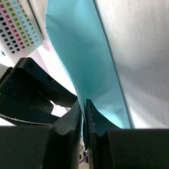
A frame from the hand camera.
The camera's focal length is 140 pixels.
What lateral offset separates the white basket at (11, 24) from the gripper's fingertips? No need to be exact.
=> Left: 7 inches
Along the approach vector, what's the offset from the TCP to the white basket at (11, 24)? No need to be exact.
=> 9 inches
